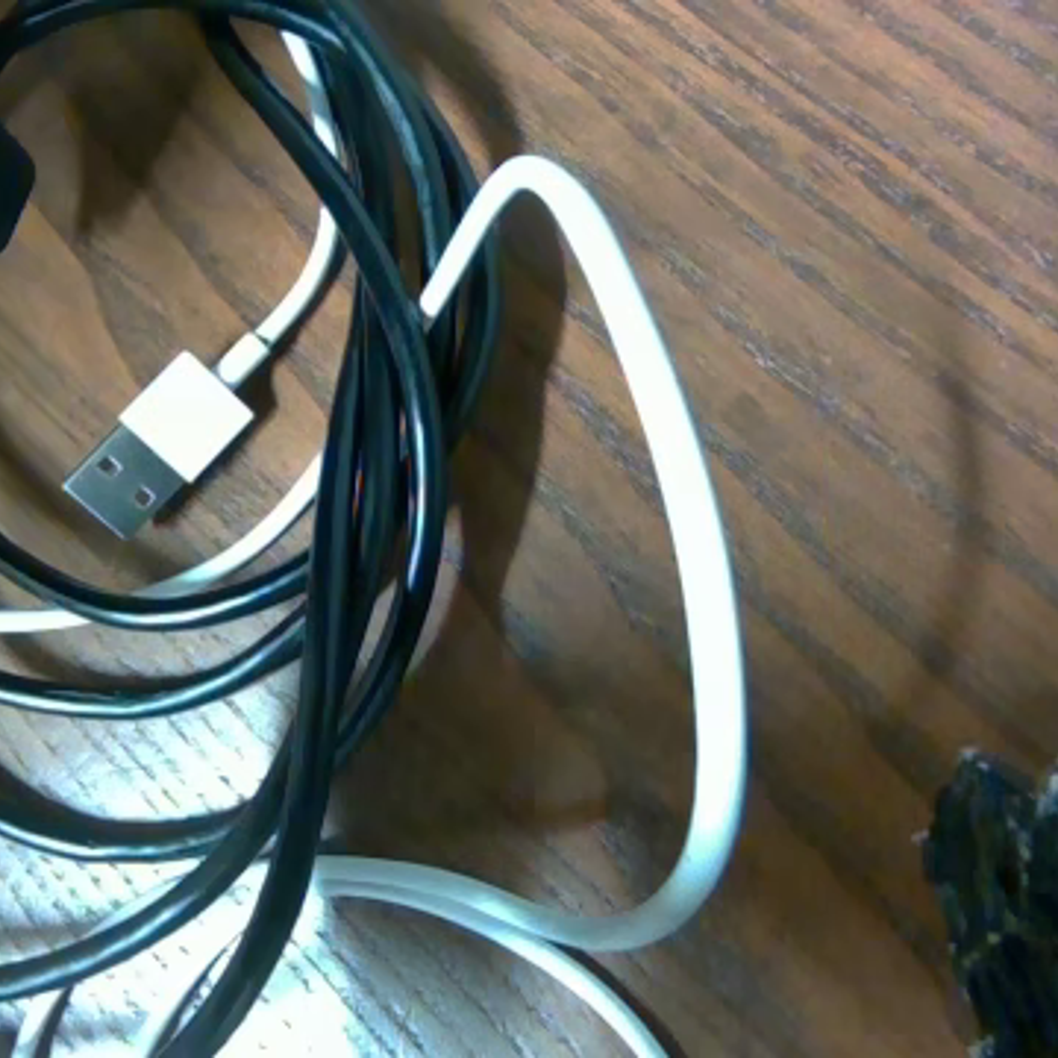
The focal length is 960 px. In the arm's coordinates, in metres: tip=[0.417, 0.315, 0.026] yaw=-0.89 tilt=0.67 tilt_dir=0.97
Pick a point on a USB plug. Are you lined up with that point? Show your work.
USB plug: pixel (189, 415)
Going straight down, the gripper lands at: (482, 843)
Gap right in the picture ≈ -0.042 m
Gap up in the picture ≈ 0.058 m
Picture right, in the arm's axes = (cos(yaw), sin(yaw)) = (cos(-0.89), sin(-0.89)) = (0.629, -0.777)
Picture up, in the arm's axes = (-sin(yaw), cos(yaw)) = (0.777, 0.629)
Move = gap right × picture right + gap up × picture up = -0.042 × (0.629, -0.777) + 0.058 × (0.777, 0.629) = (0.019, 0.069) m
Goal = tip + move = (0.417, 0.315) + (0.019, 0.069) = (0.436, 0.384) m
Distance to move = √(0.019² + 0.069²) = 0.072 m
Lined up (within 0.02 m)? 0.072 ≥ 0.02, so no
